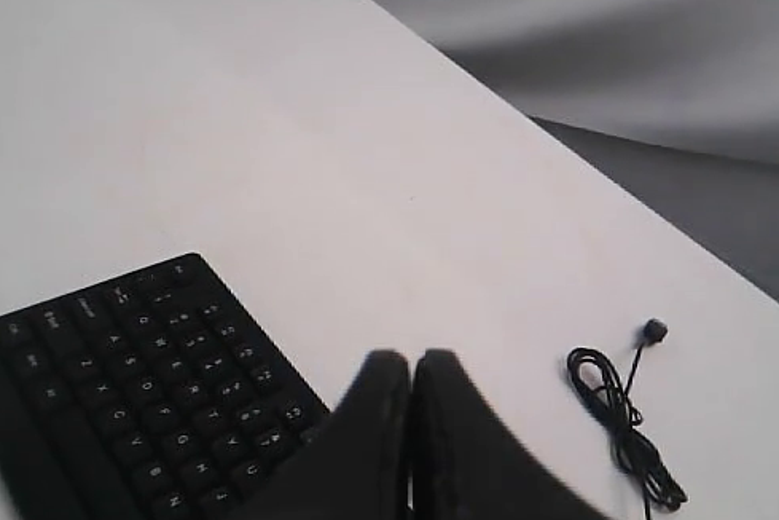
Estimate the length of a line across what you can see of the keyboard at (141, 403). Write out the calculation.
Real span: about 14.8 cm
Opposite edges: (4, 477), (268, 336)
Apparent span = sqrt((268 - 4)^2 + (477 - 336)^2) = 299 px
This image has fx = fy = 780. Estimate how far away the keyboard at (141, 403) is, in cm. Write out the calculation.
Distance = focal length * real span / apparent span = 780 * 14.8 / 299 = 38.6 cm
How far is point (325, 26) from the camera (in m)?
0.845
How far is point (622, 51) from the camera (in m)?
0.963
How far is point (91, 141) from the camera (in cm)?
59.5
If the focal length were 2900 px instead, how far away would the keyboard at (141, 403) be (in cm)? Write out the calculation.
Distance = focal length * real span / apparent span = 2900 * 14.8 / 299 = 143.5 cm
